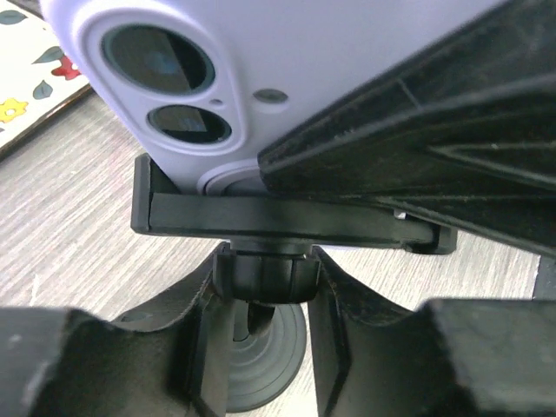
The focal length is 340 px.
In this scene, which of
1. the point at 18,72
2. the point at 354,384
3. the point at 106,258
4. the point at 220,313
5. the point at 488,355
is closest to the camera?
the point at 488,355

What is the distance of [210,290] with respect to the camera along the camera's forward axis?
9.3 centimetres

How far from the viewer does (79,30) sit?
0.05 m

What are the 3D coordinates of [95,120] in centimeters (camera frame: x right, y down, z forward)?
(-19.0, -9.3, 34.9)

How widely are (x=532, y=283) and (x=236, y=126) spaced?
1.322 feet

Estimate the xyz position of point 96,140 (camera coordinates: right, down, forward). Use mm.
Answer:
(-182, -70, 338)

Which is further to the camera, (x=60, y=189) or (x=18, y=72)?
(x=18, y=72)

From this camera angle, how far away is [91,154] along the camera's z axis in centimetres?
33.0

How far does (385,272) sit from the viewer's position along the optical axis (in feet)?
1.07

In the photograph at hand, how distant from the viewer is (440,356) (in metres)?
0.04

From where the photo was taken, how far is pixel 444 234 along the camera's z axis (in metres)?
0.09

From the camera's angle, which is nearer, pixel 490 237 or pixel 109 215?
pixel 490 237

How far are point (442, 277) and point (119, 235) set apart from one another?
30.6cm

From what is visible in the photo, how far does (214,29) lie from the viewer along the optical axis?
4.5 centimetres

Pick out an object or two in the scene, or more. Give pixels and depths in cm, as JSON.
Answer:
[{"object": "lavender phone", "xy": [261, 69], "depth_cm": 5.2}]

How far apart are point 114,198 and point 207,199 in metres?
0.26

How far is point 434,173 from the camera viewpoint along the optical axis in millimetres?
63

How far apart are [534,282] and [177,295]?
0.40m
